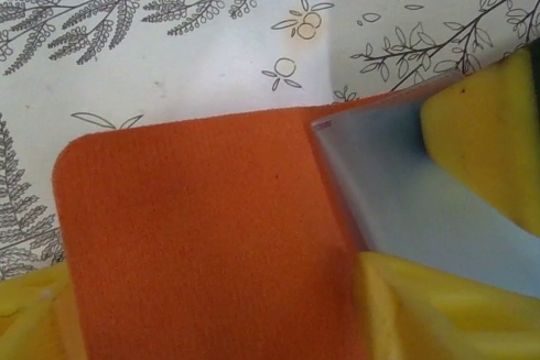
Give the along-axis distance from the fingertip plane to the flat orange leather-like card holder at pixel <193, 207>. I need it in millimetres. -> Still 11 mm.
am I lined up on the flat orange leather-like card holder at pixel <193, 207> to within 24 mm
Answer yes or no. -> Yes.
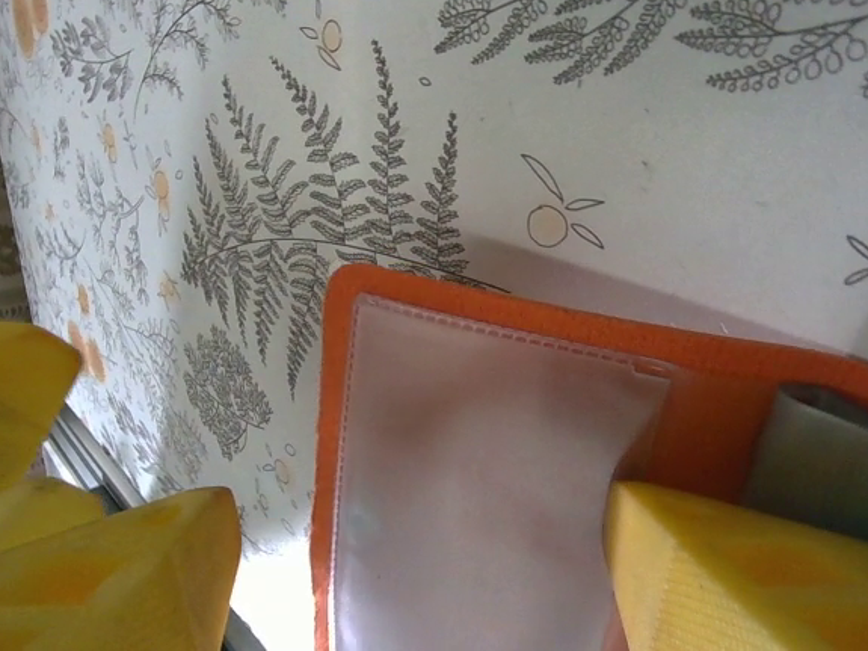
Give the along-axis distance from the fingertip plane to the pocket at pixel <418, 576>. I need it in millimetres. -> Still 11 mm.
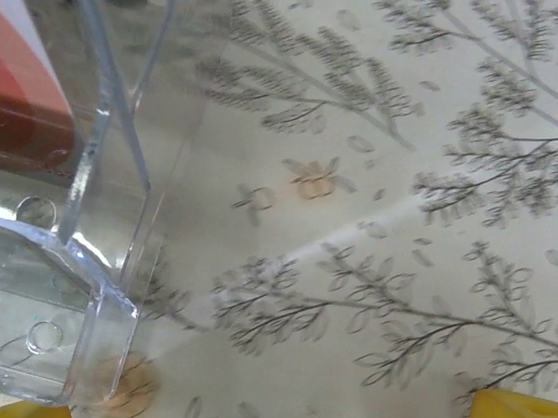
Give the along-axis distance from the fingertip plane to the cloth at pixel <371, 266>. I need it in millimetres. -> Still 28 mm.
